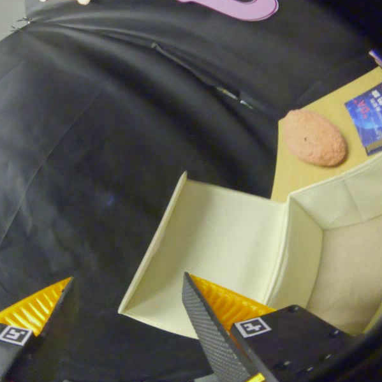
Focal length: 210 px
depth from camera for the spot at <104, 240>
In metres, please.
The camera is 0.476 m from the spot at <104, 240>.
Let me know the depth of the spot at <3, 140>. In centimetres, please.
Its depth is about 38.3 cm.
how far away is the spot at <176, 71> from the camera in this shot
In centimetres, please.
It's 66.9 cm away.
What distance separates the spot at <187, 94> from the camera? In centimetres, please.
Around 68.6 cm.
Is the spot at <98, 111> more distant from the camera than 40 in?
no
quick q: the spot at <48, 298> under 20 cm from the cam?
yes
